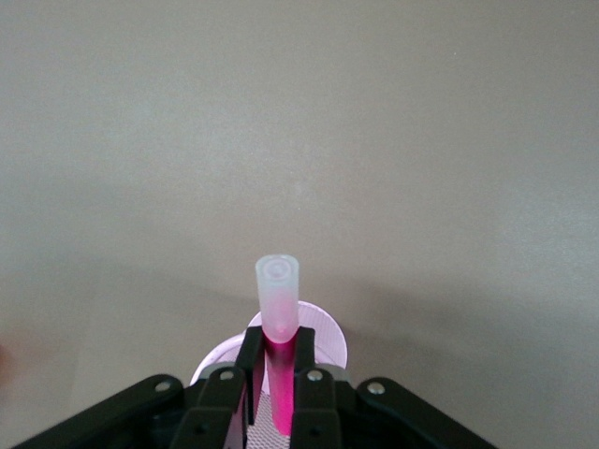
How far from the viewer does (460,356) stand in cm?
26.8

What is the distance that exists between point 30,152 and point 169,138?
12.5cm

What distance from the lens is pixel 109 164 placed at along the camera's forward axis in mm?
297

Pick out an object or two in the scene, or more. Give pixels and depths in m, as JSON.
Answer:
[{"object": "pink marker", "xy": [279, 330], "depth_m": 0.146}]

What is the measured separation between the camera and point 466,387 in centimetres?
26.7

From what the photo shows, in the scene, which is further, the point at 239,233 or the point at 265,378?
the point at 239,233

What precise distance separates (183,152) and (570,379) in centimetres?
33.6

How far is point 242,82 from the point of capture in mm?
285

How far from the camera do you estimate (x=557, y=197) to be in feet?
0.853

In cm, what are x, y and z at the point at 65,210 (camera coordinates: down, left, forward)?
(-1.6, 19.9, 30.2)

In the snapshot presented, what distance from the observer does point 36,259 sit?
30.5 centimetres

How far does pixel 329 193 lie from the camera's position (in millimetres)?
278

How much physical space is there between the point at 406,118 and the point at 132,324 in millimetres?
272

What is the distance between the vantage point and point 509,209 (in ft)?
0.864

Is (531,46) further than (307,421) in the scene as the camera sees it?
Yes

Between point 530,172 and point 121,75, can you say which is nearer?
point 530,172

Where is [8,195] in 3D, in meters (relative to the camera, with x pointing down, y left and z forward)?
(-0.028, 0.250, 0.307)
